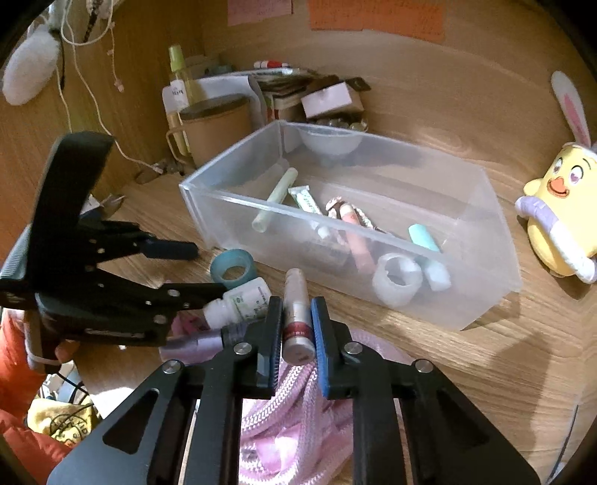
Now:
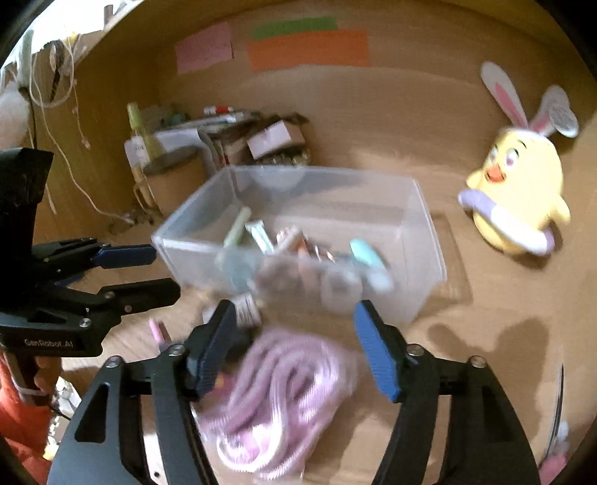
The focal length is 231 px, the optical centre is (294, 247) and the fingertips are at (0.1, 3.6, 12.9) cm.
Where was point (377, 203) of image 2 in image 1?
[439, 189]
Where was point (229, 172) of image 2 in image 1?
[278, 126]
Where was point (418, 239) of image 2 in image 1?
[482, 238]
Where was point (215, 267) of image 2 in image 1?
[251, 230]
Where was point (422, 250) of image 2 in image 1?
[485, 251]
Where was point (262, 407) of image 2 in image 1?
[288, 417]
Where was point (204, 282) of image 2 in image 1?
[234, 244]
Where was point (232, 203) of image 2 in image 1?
[277, 162]
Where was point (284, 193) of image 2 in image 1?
[337, 160]
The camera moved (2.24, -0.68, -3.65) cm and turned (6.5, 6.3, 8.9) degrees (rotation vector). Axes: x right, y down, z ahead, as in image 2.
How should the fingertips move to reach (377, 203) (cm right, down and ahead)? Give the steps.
In image 1: (439, 189)
Lens distortion: too large to triangulate
Estimated depth ≈ 28.1 cm
Right of the camera ≈ 10.7 cm
Down from the camera ≈ -5.7 cm
Offset = (right, down, depth) − fingertips = (10.7, -5.7, 28.1) − (0.1, 3.6, 12.9) = (10.6, -9.3, 15.2) cm
Between the fingers? no
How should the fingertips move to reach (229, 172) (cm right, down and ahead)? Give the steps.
In image 1: (278, 126)
Lens distortion: too large to triangulate
Estimated depth ≈ 30.7 cm
Right of the camera ≈ -9.3 cm
Down from the camera ≈ -10.7 cm
Offset = (right, down, depth) − fingertips = (-9.3, -10.7, 30.7) − (0.1, 3.6, 12.9) = (-9.4, -14.3, 17.8) cm
Between the fingers? no
